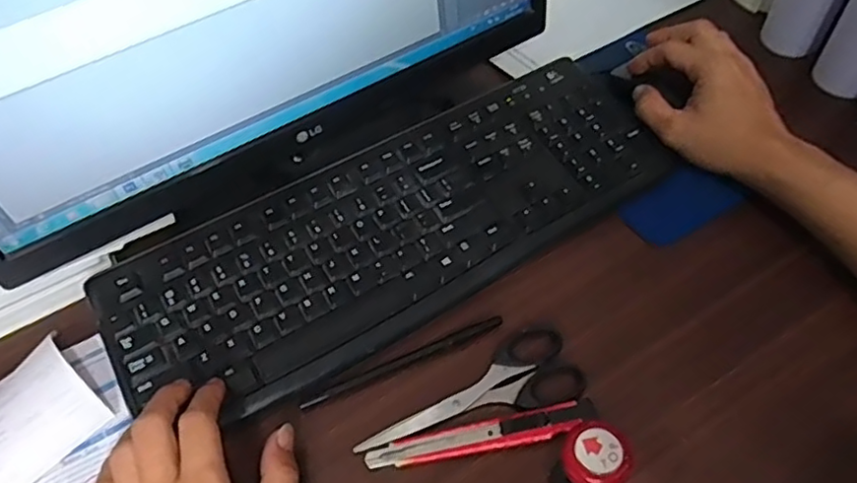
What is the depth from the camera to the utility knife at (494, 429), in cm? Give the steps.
Edge pixels: (365, 464), (596, 413)
True span parallel to the image plane ≈ 14.9 cm
Span in pixels = √((596 - 365)² + (464 - 413)²) = 237 px
Focal length ≈ 630 px
Depth = focal length · true span / span in pixels = 630 · 14.9 / 237 = 39.6 cm
